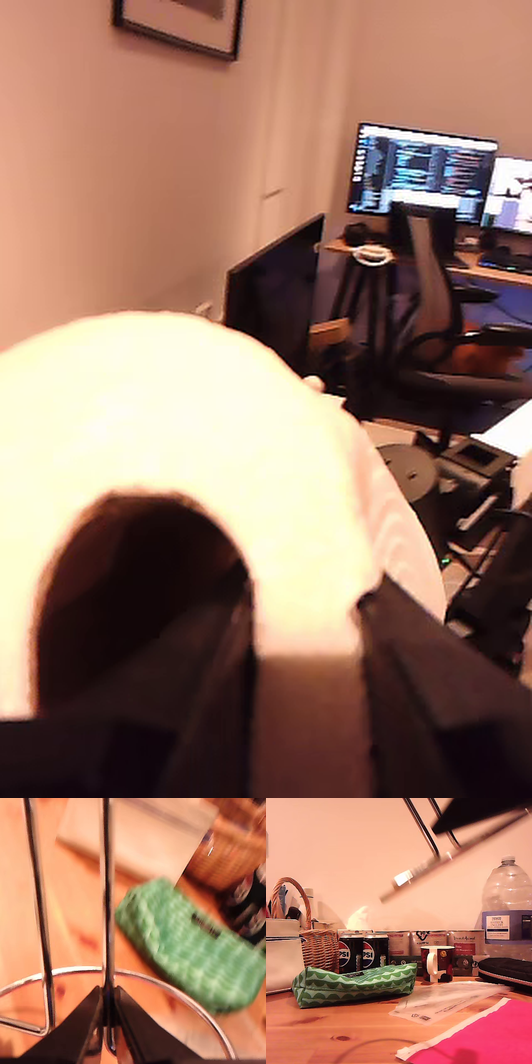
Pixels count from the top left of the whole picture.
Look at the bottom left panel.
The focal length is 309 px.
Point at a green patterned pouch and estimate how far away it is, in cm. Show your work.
Position in the image: (188, 946)
Edges: (123, 898), (255, 996)
Apparent span = √((255 − 123)² + (996 − 898)²) = 164 px
Real span ≈ 21.3 cm
Depth = focal length × real span ÷ apparent span = 309 × 21.3 ÷ 164 = 40.1 cm
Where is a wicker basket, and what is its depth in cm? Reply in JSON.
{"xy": [236, 840], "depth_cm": 51.2}
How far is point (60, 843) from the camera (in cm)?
52.9
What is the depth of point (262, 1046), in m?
0.407
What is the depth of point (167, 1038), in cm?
8.8
